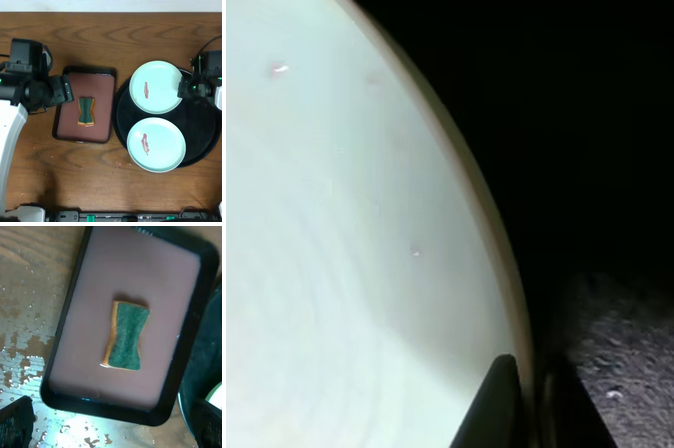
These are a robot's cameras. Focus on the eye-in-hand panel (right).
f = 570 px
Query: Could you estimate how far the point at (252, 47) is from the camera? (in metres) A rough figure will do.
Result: Approximately 0.13 metres.
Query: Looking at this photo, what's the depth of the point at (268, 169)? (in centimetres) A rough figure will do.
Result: The point at (268, 169) sits about 13 centimetres away.
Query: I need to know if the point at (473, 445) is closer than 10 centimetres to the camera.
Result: yep
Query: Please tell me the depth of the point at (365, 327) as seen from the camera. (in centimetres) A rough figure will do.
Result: Somewhere near 13 centimetres.
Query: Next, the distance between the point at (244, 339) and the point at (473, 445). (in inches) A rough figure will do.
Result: Around 4 inches.
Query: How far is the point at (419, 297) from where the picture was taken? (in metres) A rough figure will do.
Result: 0.12 metres.
